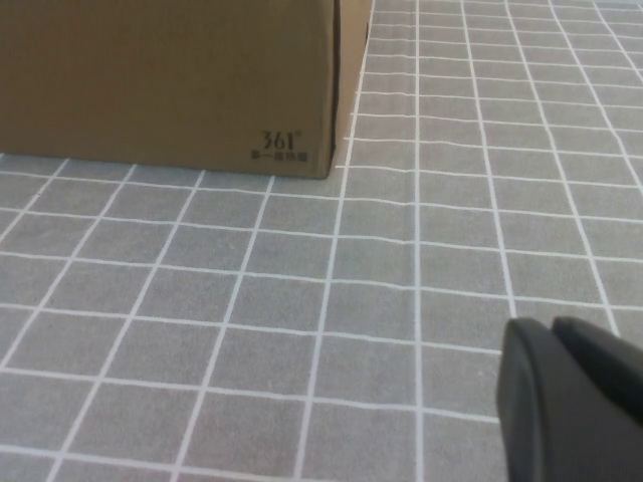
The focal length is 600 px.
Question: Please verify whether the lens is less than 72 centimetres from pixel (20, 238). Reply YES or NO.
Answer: YES.

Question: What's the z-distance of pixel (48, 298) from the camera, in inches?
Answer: ~12 inches.

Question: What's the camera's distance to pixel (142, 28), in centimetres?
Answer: ~35 centimetres.

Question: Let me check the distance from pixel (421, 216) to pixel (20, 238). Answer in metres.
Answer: ~0.24 metres.

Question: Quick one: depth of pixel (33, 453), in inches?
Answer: ~10 inches.

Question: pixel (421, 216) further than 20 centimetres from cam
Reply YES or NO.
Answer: YES.

